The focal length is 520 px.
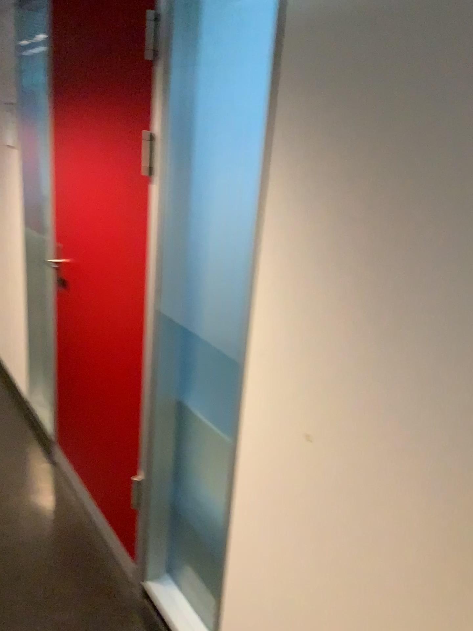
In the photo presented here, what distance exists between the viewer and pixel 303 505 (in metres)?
1.11

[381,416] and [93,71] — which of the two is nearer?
[381,416]

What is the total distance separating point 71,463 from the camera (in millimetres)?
2436

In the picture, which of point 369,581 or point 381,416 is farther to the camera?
point 369,581

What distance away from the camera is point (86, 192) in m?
1.93

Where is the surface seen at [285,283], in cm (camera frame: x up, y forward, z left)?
(5, 109, -10)

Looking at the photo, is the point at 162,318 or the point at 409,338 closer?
the point at 409,338

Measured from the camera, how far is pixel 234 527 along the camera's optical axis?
1242 millimetres

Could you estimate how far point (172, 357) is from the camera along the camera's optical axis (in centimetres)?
164

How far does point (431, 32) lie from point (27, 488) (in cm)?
243

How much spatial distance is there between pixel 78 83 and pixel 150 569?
1.79m

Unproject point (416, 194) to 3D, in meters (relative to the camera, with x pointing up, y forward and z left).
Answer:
(0.18, 0.82, -0.28)

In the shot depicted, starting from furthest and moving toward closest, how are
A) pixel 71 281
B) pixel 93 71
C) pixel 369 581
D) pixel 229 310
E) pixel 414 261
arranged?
pixel 71 281, pixel 93 71, pixel 229 310, pixel 369 581, pixel 414 261

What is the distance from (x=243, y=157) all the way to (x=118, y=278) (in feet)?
2.51

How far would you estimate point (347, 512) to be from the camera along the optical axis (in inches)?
39.7

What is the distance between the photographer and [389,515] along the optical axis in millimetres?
927

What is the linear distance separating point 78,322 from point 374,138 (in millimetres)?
1578

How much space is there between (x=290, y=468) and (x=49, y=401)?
1.84 meters

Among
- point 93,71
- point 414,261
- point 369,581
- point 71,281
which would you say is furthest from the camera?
point 71,281

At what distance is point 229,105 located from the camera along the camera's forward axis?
1300mm

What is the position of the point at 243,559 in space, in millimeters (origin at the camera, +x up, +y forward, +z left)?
(-598, 1250, -20)

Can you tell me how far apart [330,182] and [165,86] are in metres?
0.76

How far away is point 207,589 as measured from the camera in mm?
1628
